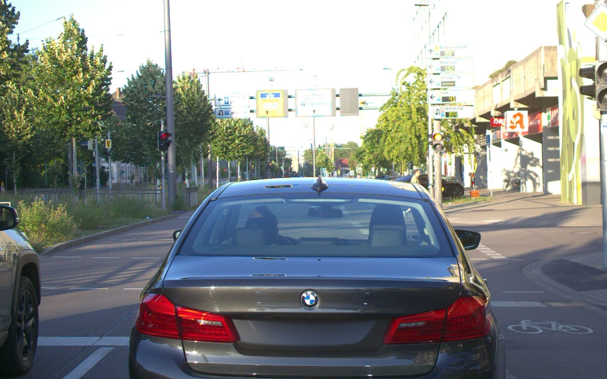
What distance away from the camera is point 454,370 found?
15.0 ft

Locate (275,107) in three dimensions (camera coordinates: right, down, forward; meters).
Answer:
(-1.89, -5.61, 75.15)

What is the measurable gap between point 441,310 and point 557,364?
445cm

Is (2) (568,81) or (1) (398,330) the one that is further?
(2) (568,81)

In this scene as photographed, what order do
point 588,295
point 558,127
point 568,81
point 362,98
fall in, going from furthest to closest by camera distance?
point 362,98 > point 558,127 > point 568,81 > point 588,295

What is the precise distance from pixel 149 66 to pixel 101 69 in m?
17.5

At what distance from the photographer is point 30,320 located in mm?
8011

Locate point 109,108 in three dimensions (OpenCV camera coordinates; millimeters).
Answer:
(-6222, -2602, 35021)

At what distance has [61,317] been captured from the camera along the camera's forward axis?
11406 mm

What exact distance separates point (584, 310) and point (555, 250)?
8934 millimetres

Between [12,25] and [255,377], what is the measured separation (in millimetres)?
22706

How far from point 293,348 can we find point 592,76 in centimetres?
3832

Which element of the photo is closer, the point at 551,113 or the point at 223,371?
the point at 223,371

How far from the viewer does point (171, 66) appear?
52338 millimetres

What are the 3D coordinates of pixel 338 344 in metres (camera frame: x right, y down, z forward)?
(0.15, 0.65, 4.62)

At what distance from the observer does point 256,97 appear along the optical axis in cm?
7519

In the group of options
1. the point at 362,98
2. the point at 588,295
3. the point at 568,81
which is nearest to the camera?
the point at 588,295

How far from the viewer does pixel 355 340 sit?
461 cm

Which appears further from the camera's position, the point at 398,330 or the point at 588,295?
the point at 588,295

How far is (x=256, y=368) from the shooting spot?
182 inches

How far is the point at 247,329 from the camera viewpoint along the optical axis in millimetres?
4625

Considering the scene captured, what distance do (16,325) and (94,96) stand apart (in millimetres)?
27315

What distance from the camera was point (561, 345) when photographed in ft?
32.1
